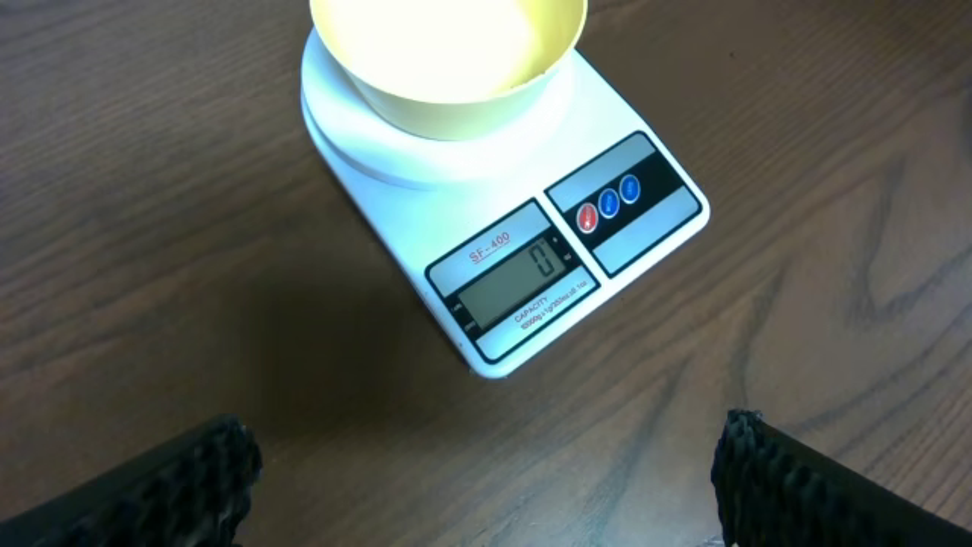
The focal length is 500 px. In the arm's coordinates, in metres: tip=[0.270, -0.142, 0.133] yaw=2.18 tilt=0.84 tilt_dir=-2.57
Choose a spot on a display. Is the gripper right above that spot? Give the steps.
Display: at (532, 268)
Spot straight below the gripper: (474, 462)
Error right in the image ~ 0.025 m
Error up in the image ~ 0.087 m
Image right, in the arm's axes = (cos(yaw), sin(yaw)) = (cos(2.18), sin(2.18)) = (-0.572, 0.820)
Image up, in the arm's axes = (-sin(yaw), cos(yaw)) = (-0.820, -0.572)
Move = error right * image right + error up * image up = 0.025 * (-0.572, 0.820) + 0.087 * (-0.820, -0.572) = (-0.086, -0.029) m
Goal = tip + move = (0.270, -0.142) + (-0.086, -0.029) = (0.184, -0.171) m
Distance to move = sqrt((-0.086)**2 + (-0.029)**2) = 0.091 m
Lined up (within 0.02 m)? 0.091 >= 0.02, so no
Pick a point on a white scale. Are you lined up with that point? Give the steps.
White scale: at (524, 218)
Spot straight below the gripper: (474, 462)
Error right in the image ~ 0.022 m
Error up in the image ~ 0.112 m
Image right, in the arm's axes = (cos(yaw), sin(yaw)) = (cos(2.18), sin(2.18)) = (-0.572, 0.820)
Image up, in the arm's axes = (-sin(yaw), cos(yaw)) = (-0.820, -0.572)
Move = error right * image right + error up * image up = 0.022 * (-0.572, 0.820) + 0.112 * (-0.820, -0.572) = (-0.104, -0.046) m
Goal = tip + move = (0.270, -0.142) + (-0.104, -0.046) = (0.166, -0.188) m
Distance to move = sqrt((-0.104)**2 + (-0.046)**2) = 0.114 m
Lined up (within 0.02 m)? 0.114 >= 0.02, so no
